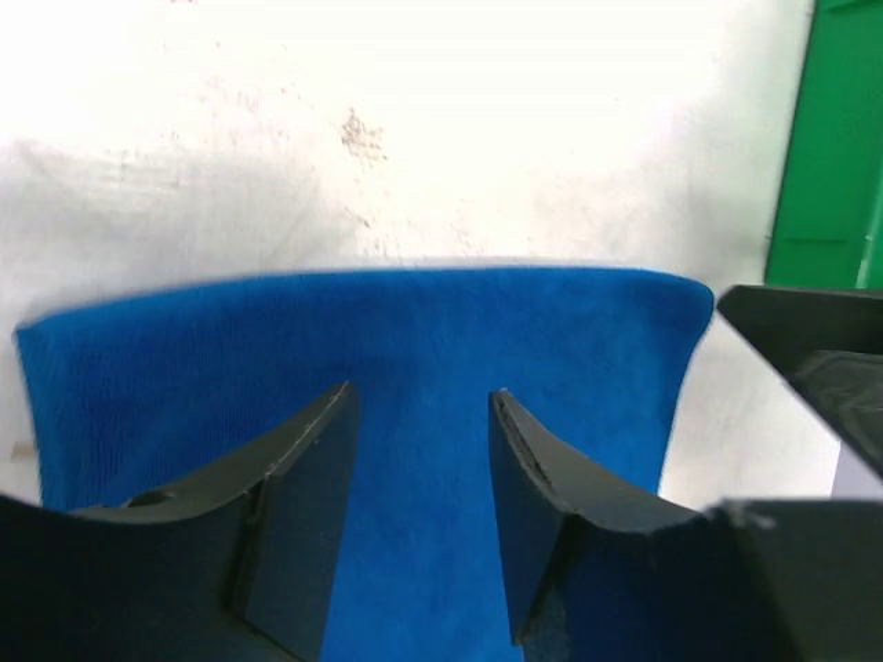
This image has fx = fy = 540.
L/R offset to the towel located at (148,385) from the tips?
Roughly 75 millimeters left.
